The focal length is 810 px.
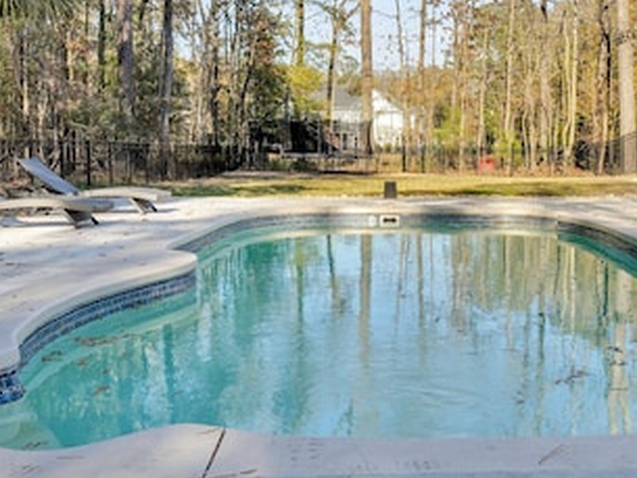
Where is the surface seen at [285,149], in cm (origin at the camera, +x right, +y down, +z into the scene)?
(-91, -259, 2350)

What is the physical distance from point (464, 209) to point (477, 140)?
10.9 metres

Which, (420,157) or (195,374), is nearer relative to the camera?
(195,374)

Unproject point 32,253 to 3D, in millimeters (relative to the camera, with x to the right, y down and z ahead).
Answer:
(-2479, 107, 7578)

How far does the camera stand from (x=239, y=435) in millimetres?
2912

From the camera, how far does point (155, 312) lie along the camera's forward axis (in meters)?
6.28

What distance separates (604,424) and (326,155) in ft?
60.6

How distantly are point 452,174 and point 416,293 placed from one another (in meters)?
13.7

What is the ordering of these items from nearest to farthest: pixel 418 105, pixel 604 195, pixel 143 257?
1. pixel 143 257
2. pixel 604 195
3. pixel 418 105

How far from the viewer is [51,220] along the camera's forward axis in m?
10.7

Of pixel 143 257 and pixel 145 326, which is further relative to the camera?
pixel 143 257

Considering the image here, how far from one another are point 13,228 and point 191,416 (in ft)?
20.4

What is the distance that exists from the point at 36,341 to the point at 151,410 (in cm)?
90

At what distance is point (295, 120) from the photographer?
24504 mm

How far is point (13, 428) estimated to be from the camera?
395 cm

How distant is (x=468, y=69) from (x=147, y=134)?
9.12 metres

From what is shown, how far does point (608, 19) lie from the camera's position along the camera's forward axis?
21.2 metres

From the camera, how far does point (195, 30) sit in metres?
28.2

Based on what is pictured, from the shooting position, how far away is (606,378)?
457cm

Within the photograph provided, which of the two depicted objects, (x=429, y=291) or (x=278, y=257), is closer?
(x=429, y=291)

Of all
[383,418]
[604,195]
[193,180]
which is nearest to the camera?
[383,418]

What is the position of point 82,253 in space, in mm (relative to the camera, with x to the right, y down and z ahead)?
(-2030, 109, 7476)

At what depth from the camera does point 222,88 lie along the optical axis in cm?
2574
